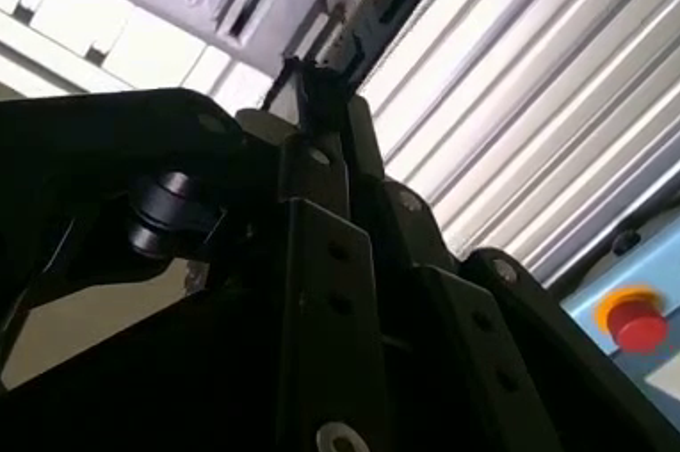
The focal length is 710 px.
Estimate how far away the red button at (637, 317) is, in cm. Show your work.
Physical span ≈ 2.9 cm
Edge pixels: (637, 299), (637, 351)
Span in pixels = 351 − 299 = 52 px
Depth = focal length × physical span / span in pixels = 710 × 2.9 / 52 = 39.6 cm
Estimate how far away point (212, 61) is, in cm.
35.7
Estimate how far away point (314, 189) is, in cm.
10.9
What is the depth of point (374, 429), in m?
0.067
